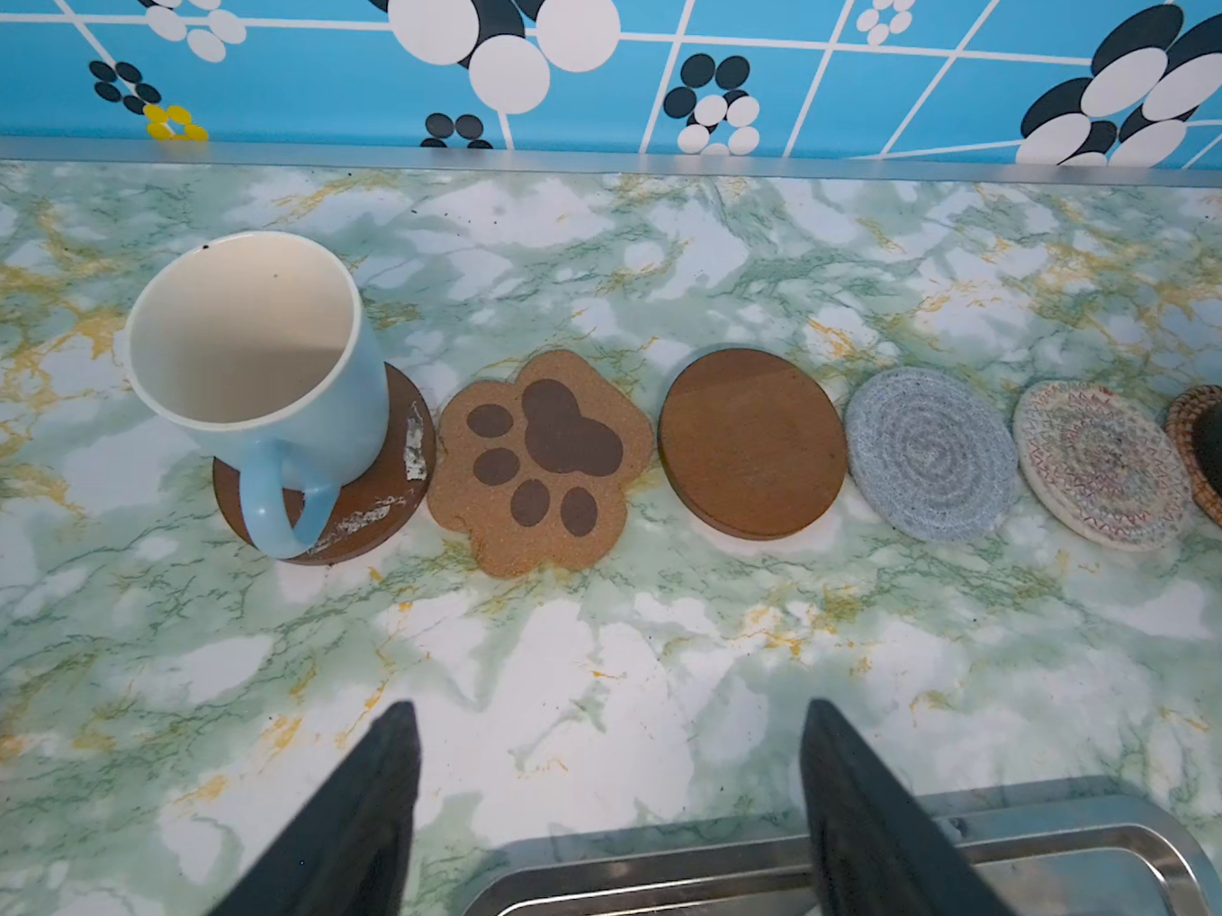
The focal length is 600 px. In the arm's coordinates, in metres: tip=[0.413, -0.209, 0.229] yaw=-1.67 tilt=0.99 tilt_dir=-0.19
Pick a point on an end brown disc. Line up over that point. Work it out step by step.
End brown disc: pixel (374, 506)
Going straight down, the gripper lands at: (537, 750)
Gap right in the image ≈ -0.091 m
Gap up in the image ≈ 0.106 m
Image right, in the arm's axes = (cos(yaw), sin(yaw)) = (cos(-1.67), sin(-1.67)) = (-0.099, -0.995)
Image up, in the arm's axes = (-sin(yaw), cos(yaw)) = (0.995, -0.099)
Move = gap right · image right + gap up · image up = -0.091 · (-0.099, -0.995) + 0.106 · (0.995, -0.099) = (0.114, 0.080) m
Target = tip + move = (0.413, -0.209) + (0.114, 0.080) = (0.527, -0.129) m
Length of the move = √(0.114² + 0.080²) = 0.139 m
Already lined up (within 0.02 m)? 0.139 ≥ 0.02, so no
